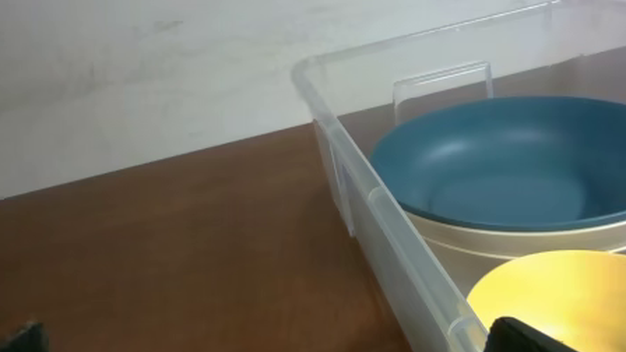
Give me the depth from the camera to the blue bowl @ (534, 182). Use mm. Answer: Roughly 386 mm.
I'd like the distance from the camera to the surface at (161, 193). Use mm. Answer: Roughly 532 mm.
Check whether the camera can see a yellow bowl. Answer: Yep.
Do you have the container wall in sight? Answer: Yep.
